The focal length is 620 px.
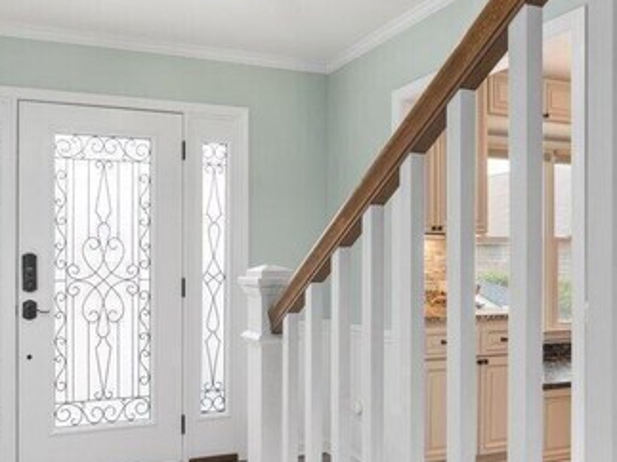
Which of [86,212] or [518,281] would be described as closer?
[518,281]

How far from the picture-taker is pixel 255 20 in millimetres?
3346

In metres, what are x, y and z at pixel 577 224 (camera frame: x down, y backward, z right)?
(-0.01, -1.31, 0.51)

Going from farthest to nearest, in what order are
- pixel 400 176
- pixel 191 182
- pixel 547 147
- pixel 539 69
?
pixel 547 147, pixel 191 182, pixel 400 176, pixel 539 69

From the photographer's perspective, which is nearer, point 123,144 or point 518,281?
point 518,281

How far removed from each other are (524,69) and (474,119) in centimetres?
14

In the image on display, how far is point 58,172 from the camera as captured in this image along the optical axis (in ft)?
10.6

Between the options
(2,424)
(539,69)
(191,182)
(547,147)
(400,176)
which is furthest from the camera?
(547,147)

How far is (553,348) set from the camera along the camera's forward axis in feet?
14.4

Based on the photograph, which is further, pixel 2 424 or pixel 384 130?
pixel 384 130

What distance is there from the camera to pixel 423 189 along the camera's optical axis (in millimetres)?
1095

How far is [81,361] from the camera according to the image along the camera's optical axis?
10.7 ft

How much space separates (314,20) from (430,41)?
2.01 feet

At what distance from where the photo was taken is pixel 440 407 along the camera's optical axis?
3507mm

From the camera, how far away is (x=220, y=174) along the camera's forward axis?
3.74 meters

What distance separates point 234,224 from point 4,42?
1.65m

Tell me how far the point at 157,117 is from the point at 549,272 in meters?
2.87

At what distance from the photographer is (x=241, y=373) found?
148 inches

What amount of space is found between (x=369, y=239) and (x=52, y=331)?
257 centimetres

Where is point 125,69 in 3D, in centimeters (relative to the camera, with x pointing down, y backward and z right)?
(-94, -345, -106)

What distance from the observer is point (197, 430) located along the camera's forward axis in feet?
11.8

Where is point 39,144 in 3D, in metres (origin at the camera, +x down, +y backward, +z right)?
(-0.48, -3.17, -1.47)

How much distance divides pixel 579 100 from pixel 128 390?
2603mm
